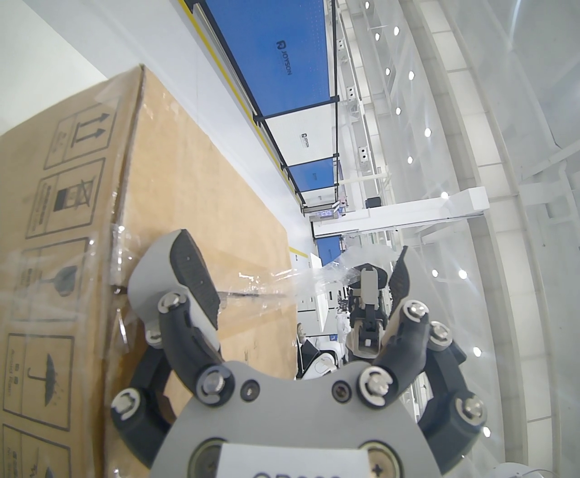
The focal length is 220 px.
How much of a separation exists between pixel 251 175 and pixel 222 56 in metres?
1.210

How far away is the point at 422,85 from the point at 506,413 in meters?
12.452

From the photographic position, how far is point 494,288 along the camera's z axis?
23.417 ft

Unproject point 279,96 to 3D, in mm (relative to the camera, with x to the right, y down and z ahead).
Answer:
(-207, -1808, 2673)

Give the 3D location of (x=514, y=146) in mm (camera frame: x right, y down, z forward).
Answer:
(7166, -3043, 6508)

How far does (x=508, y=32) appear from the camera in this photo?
5472 millimetres

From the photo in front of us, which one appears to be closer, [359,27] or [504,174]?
[504,174]

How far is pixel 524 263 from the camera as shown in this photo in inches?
251.55

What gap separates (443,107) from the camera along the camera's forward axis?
7.752 metres

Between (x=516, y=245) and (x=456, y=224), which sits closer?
(x=516, y=245)

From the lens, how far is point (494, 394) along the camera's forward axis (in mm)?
7058

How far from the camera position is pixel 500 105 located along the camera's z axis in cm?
655.1

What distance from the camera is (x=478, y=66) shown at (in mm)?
6778

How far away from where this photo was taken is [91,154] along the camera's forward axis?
100mm

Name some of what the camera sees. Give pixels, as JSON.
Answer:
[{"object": "clear tape", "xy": [317, 271]}, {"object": "closed cardboard box", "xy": [181, 180]}]

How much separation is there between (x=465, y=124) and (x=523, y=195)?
3.028 m

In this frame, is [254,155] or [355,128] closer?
[254,155]

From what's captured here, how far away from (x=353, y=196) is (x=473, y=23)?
716.3cm
